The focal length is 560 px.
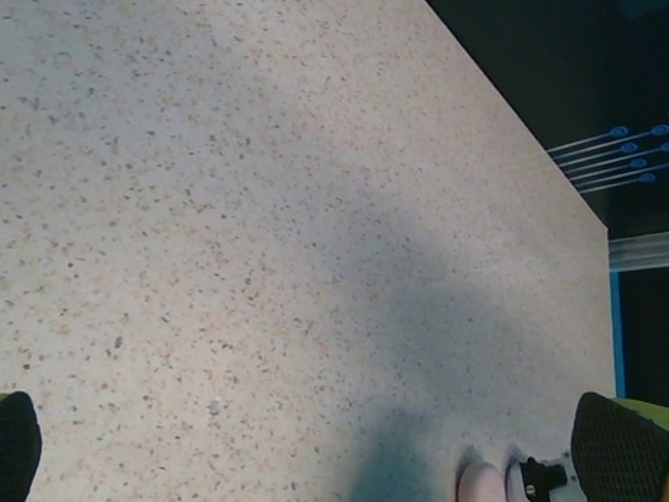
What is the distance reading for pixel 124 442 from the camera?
24.9 cm

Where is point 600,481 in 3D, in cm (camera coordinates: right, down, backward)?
(4.2, 3.7, -9.4)

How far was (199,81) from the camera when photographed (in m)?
0.311

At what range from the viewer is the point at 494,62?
23.95 inches

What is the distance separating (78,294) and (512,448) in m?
0.430

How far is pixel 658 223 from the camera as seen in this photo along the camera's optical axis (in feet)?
2.770

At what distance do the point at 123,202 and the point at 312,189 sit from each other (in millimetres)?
141

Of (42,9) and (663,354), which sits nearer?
(42,9)

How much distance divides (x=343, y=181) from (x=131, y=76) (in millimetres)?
169

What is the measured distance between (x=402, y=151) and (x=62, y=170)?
288 mm

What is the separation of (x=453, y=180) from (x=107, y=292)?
35.9 centimetres

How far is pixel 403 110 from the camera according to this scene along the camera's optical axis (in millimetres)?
476

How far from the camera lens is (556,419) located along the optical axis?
0.615m

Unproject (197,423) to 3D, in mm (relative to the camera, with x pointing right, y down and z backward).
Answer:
(-68, 86, -280)

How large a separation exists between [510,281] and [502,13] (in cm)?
26.7

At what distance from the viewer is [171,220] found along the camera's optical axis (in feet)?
0.934

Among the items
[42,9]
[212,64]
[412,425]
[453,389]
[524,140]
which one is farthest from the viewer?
[524,140]

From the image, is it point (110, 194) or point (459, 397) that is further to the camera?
point (459, 397)

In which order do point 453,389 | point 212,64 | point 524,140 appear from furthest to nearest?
1. point 524,140
2. point 453,389
3. point 212,64

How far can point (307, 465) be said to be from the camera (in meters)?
0.332

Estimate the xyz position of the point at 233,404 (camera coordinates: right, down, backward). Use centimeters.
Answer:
(-5.4, 8.1, -29.8)

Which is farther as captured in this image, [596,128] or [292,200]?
[596,128]

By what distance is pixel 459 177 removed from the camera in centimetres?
53.6
